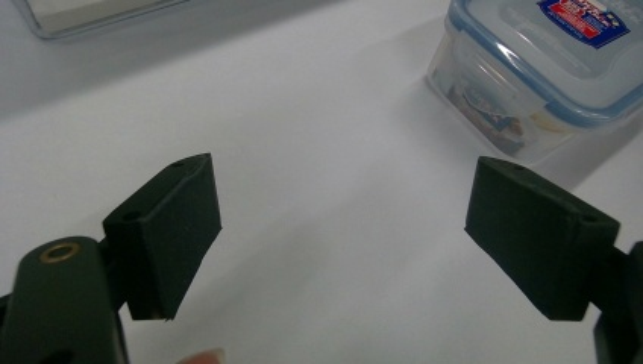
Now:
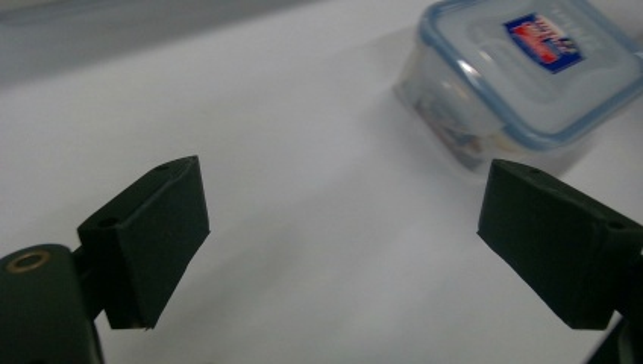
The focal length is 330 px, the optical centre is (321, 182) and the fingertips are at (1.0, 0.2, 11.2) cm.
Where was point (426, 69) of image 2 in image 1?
[459, 54]
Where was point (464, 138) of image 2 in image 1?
[503, 122]
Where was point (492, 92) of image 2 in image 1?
[532, 70]
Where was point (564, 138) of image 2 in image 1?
[616, 112]
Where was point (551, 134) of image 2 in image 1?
[600, 108]
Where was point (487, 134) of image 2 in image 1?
[528, 115]
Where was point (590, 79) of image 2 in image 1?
[638, 51]
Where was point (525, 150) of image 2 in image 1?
[572, 129]
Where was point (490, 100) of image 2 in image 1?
[530, 79]
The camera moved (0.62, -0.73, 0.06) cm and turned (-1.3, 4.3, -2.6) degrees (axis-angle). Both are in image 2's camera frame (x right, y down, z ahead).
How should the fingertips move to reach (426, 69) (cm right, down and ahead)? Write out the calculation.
Same point in image 1: (459, 54)
Lens distortion: small
Without the rotation = (459, 54) rotated by (1.3, -4.3, 2.6) degrees = (437, 55)
Parallax in y = 55 − 69 = -14 px
Pixels from centre = 55 − 182 = -127 px
Depth = (focal length × move down − pixels from centre × move ahead) ÷ parallax = (330 × (-0.73) − (-127) × 0.06) ÷ (-14) = (-240.9 − (-7.62)) ÷ (-14) = -233.28 ÷ (-14) = 16.7 cm
Right of the camera = (x − centre x) × depth ÷ focal length = (426 − 321) × 16.7 ÷ 330 = 5.3 cm
Down from the camera = (y − centre y) × depth ÷ focal length = (69 − 182) × 16.7 ÷ 330 = -5.7 cm
From the fingertips = (right, down, depth) − fingertips = (5.3, -5.7, 16.7) − (1.0, 0.2, 11.2) = (4.3, -5.9, 5.5) cm
Between the fingers? no
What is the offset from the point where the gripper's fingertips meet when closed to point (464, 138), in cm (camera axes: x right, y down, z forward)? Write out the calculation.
Same point in image 1: (503, 122)
Lens distortion: small
Without the rotation = (503, 122) rotated by (1.3, -4.3, 2.6) degrees = (475, 124)
Parallax in y = 124 − 138 = -14 px
Pixels from centre = 124 − 182 = -58 px
Depth = (focal length × move down − pixels from centre × move ahead) ÷ parallax = (330 × (-0.73) − (-58) × 0.06) ÷ (-14) = (-240.9 − (-3.48)) ÷ (-14) = -237.42 ÷ (-14) = 17.0 cm
Right of the camera = (x − centre x) × depth ÷ focal length = (464 − 321) × 17.0 ÷ 330 = 7.4 cm
Down from the camera = (y − centre y) × depth ÷ focal length = (138 − 182) × 17.0 ÷ 330 = -2.3 cm
From the fingertips = (right, down, depth) − fingertips = (7.4, -2.3, 17.0) − (1.0, 0.2, 11.2) = (6.4, -2.5, 5.8) cm
Between the fingers? no
